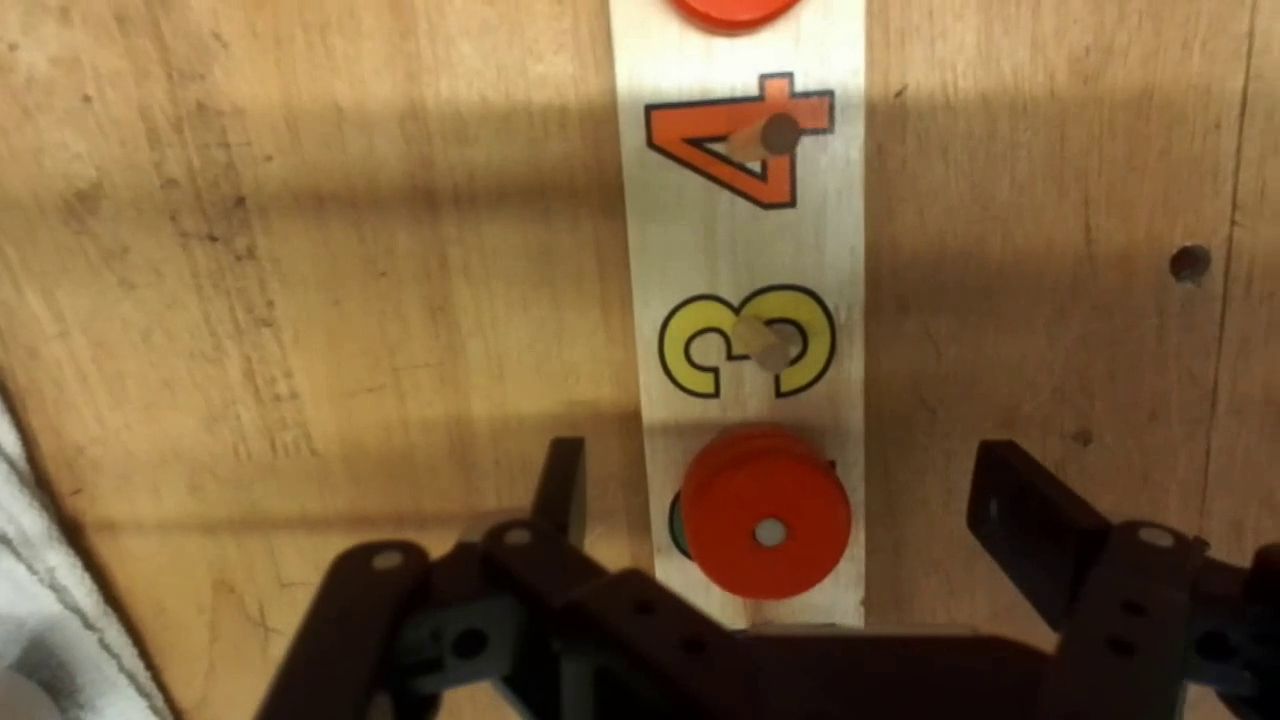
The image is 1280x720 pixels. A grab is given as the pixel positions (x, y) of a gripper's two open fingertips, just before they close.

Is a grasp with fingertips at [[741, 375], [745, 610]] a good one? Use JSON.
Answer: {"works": true}

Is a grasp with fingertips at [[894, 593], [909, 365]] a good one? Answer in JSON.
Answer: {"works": false, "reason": "misses"}

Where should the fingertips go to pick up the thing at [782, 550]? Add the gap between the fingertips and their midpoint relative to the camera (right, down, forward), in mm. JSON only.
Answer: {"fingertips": [[643, 531], [874, 459]], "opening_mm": 61, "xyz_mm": [29, 34, 186]}

